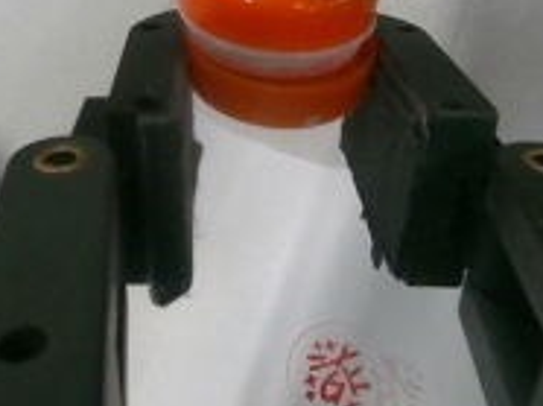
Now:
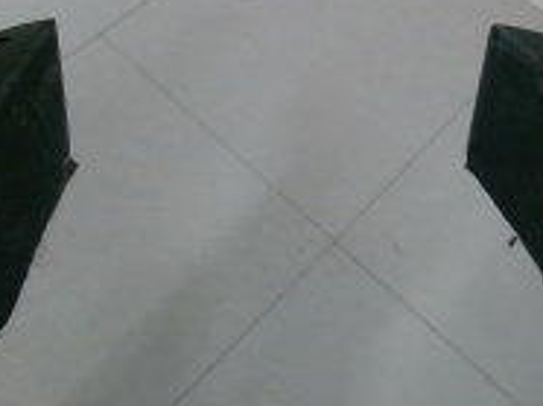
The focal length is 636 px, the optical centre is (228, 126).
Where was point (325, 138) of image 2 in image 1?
out of view
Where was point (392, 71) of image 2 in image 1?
out of view
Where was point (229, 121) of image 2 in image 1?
out of view
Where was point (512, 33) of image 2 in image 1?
on the gripper
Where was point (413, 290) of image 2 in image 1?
out of view
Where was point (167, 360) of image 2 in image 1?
out of view
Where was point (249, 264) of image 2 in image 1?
out of view
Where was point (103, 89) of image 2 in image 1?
out of view
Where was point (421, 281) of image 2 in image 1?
out of view
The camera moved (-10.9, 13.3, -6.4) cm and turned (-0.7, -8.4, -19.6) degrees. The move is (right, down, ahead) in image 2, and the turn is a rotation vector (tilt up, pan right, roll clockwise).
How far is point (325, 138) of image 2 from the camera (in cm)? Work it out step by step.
Same point in image 1: out of view, so can't triangulate
Depth ≈ 17.1 cm
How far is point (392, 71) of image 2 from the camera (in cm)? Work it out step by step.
Same point in image 1: out of view, so can't triangulate
Depth ≈ 18.3 cm
